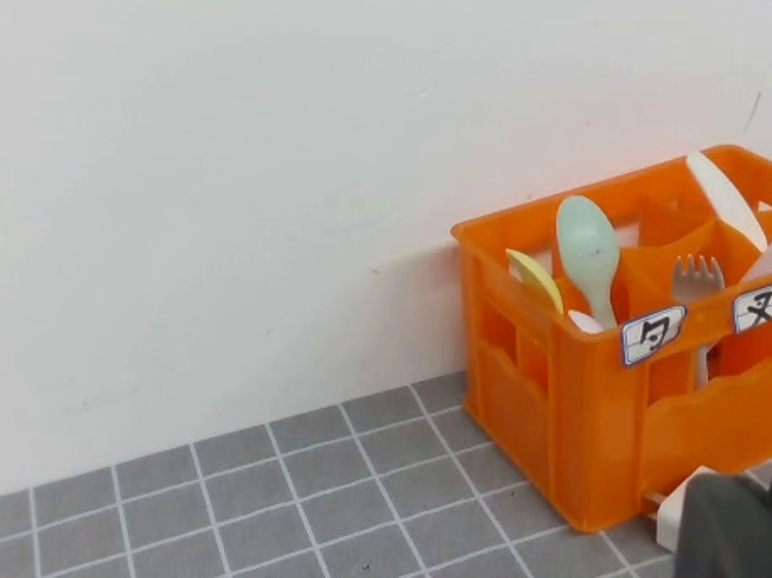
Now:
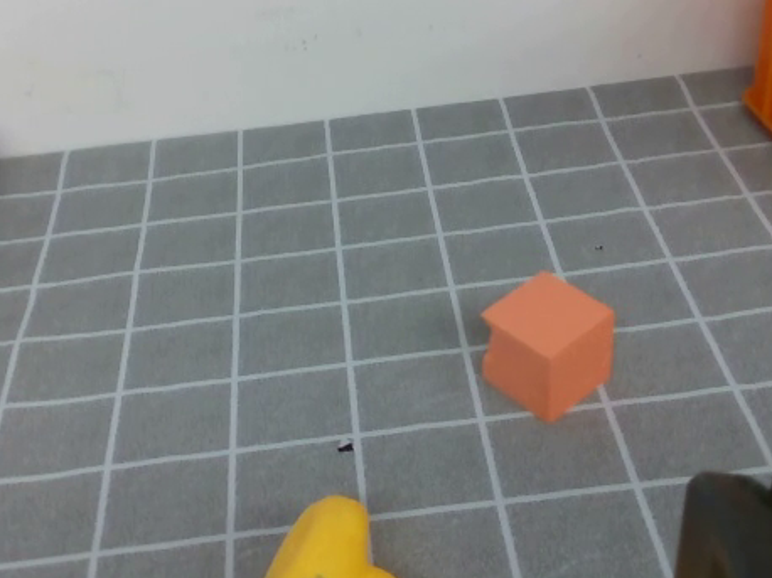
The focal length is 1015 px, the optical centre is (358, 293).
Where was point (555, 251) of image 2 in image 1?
[330, 576]
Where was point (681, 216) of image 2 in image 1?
[429, 525]
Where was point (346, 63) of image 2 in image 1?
[125, 418]
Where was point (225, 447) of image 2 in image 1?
out of view
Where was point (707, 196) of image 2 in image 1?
[446, 501]
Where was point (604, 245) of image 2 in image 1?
[369, 564]
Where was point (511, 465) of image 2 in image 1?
out of view
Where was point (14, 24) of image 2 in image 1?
out of view
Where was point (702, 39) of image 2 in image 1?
[423, 358]
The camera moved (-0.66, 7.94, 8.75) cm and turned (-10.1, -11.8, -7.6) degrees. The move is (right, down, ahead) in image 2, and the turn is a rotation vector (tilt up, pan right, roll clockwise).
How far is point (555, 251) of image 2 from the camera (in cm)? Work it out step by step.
Same point in image 1: (330, 576)
Lens distortion: small
Corrected for the turn = (330, 576) rotated by (10.1, 11.8, 7.6) degrees = (513, 400)
Parallax in y = 400 - 251 = 149 px
Pixels from centre = 400 - 293 = 107 px
Depth = (focal length * move down - pixels from centre * move ahead) / parallax = (1015 * 7.94 - 107 * 8.75) / 149 = (8059.1 - 936.25) / 149 = 7122.85 / 149 = 47.8 cm
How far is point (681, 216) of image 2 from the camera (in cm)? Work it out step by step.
Same point in image 1: (429, 525)
Lens distortion: small
Corrected for the turn = (429, 525) rotated by (10.1, 11.8, 7.6) degrees = (620, 368)
Parallax in y = 368 - 216 = 152 px
Pixels from centre = 368 - 293 = 75 px
Depth = (focal length * move down - pixels from centre * move ahead) / parallax = (1015 * 7.94 - 75 * 8.75) / 152 = (8059.1 - 656.25) / 152 = 7402.85 / 152 = 48.7 cm
